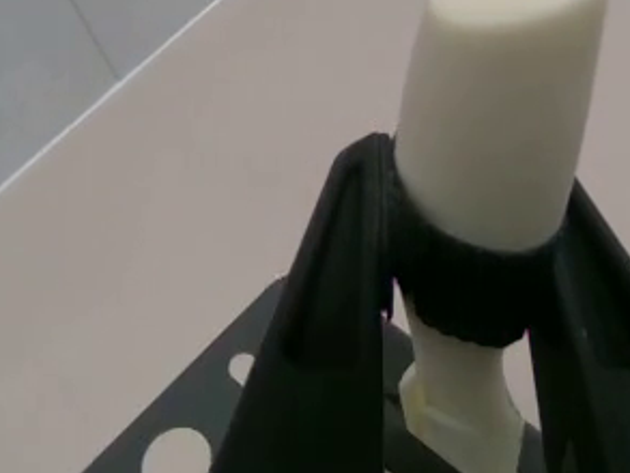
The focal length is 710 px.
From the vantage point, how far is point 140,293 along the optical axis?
487mm

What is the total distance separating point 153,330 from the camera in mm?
465

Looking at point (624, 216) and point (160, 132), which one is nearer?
point (624, 216)

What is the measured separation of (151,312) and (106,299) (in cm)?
3.8

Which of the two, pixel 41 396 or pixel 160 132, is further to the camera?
pixel 160 132

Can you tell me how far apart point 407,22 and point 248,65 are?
145 millimetres

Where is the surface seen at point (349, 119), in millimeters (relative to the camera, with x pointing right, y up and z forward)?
(27, 92, 544)

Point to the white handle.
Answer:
[499, 110]

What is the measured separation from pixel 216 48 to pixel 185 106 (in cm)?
7.8

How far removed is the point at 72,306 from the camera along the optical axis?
49.5cm

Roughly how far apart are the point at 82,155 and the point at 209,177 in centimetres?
12.1

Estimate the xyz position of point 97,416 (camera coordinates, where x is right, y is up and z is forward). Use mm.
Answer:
(-128, -106, 437)

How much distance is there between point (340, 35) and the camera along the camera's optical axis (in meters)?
0.62

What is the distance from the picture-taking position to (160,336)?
0.46 metres

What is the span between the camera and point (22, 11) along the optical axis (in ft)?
1.80

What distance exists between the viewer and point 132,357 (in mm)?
456

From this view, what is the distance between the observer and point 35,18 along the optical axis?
556 millimetres
